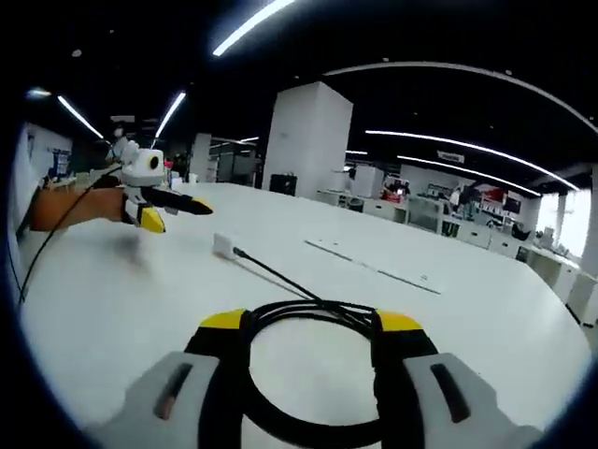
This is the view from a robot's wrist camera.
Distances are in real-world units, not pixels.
The distance separating pixel (471, 229) and pixel (324, 317) is roughly 2.256 meters.
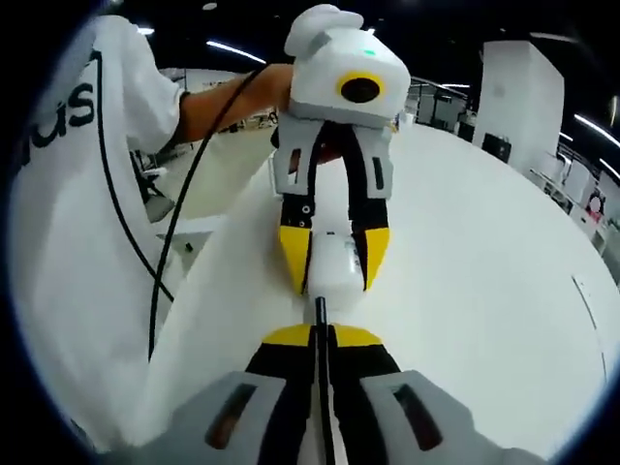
The distance separating pixel (232, 175) and pixel (170, 360) is roughly 2.418 meters.
